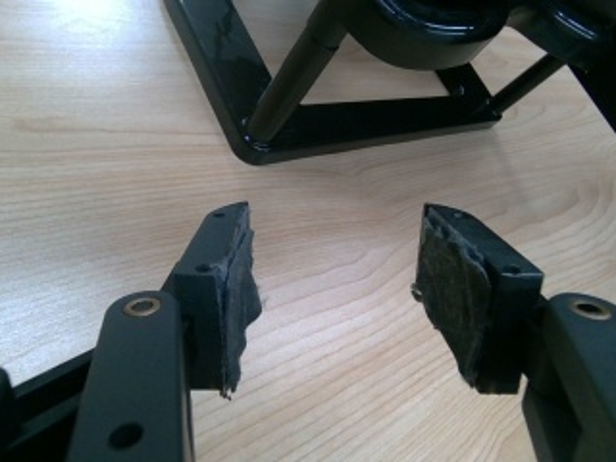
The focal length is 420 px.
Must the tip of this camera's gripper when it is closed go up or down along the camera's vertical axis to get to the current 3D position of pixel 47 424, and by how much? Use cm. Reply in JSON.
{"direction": "down", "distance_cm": 2.6}

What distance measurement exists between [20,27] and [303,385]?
0.207 meters

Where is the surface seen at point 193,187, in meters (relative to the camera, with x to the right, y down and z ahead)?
(-0.054, -0.020, 0.196)

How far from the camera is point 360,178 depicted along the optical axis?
10.21 inches

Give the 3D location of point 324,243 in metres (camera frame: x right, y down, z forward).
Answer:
(0.008, 0.007, 0.222)

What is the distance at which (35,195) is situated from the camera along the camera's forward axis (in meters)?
0.159

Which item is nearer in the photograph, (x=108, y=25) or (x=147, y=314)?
(x=147, y=314)

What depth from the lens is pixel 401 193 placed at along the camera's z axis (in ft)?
0.892

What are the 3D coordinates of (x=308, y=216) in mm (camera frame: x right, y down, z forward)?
(0, -8, 224)

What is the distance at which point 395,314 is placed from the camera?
22.4 centimetres

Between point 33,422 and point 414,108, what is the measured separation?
0.297 meters

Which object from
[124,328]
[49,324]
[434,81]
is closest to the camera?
[124,328]

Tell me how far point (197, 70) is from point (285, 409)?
178 millimetres

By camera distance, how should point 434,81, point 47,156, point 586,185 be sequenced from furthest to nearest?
point 586,185 → point 434,81 → point 47,156

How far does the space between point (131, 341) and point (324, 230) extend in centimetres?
16.8

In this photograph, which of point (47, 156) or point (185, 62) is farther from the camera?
point (185, 62)

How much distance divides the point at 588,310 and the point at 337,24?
0.433ft

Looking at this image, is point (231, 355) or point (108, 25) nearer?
point (231, 355)

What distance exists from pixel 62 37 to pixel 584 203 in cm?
44.0

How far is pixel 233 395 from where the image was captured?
16.4 centimetres

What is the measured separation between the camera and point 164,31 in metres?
0.230

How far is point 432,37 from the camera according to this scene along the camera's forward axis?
15.9 centimetres

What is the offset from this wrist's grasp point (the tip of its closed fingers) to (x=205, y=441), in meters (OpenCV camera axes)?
(-0.044, 0.076, 0.040)

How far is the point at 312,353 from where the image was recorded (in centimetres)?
19.0

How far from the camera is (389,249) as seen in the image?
24.4 centimetres

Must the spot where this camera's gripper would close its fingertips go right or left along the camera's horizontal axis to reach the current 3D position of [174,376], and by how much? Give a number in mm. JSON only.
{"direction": "left", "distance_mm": 25}

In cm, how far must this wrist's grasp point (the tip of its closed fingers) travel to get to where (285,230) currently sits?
10.2
